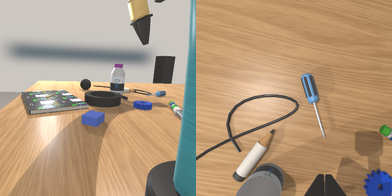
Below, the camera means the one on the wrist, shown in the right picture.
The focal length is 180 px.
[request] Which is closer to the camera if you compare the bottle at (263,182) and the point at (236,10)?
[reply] The bottle at (263,182)
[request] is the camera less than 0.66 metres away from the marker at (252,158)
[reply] Yes
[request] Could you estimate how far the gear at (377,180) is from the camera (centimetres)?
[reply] 28.0 centimetres
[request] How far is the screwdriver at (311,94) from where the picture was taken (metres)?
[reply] 0.291 metres
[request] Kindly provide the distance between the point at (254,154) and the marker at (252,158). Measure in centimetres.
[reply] 0.6 centimetres
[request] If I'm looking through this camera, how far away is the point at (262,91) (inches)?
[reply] 12.3 inches
